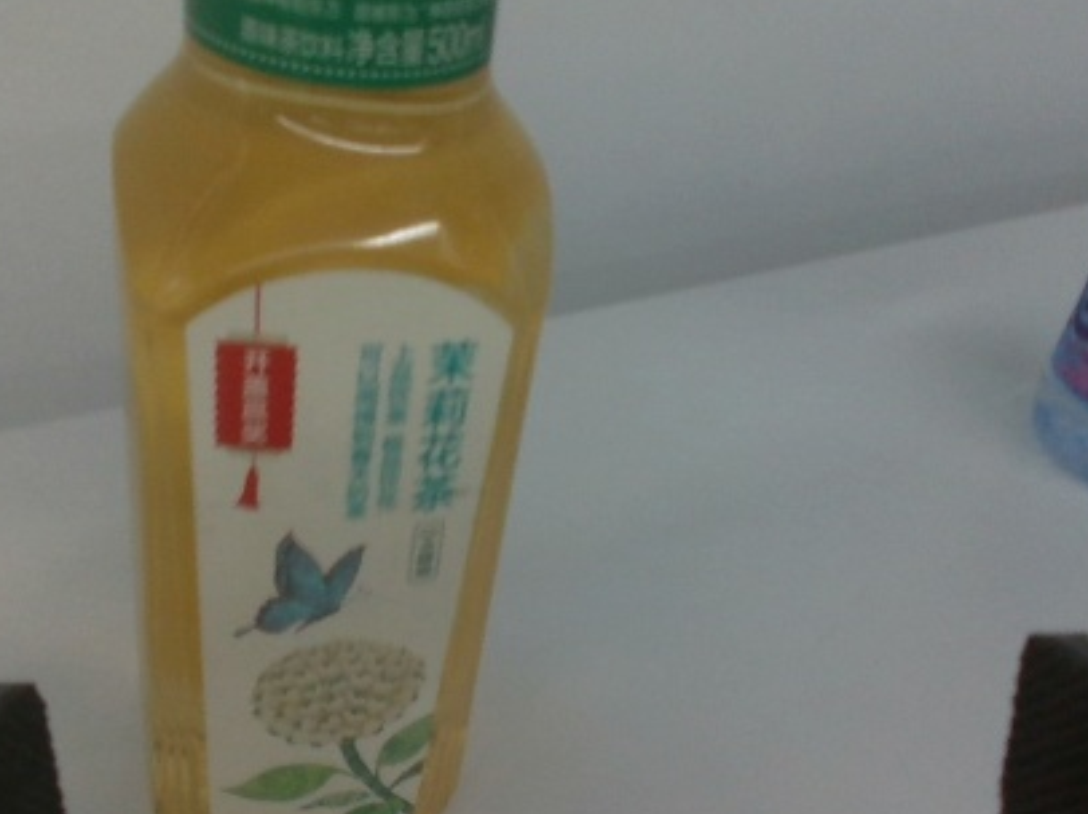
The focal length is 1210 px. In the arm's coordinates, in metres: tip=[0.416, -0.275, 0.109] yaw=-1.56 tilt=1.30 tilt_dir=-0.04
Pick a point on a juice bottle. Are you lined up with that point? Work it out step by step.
Juice bottle: at (336, 480)
Where the gripper would land if lowered vertically: below the picture
Gap right in the picture ≈ -0.022 m
Gap up in the picture ≈ 0.060 m
Picture right, in the arm's axes = (cos(yaw), sin(yaw)) = (cos(-1.56), sin(-1.56)) = (0.011, -1.000)
Picture up, in the arm's axes = (-sin(yaw), cos(yaw)) = (1.000, 0.011)
Move = gap right × picture right + gap up × picture up = -0.022 × (0.011, -1.000) + 0.060 × (1.000, 0.011) = (0.060, 0.023) m
Goal = tip + move = (0.416, -0.275) + (0.060, 0.023) = (0.476, -0.252) m
Distance to move = √(0.060² + 0.023²) = 0.064 m
Lined up (within 0.02 m)? 0.064 ≥ 0.02, so no
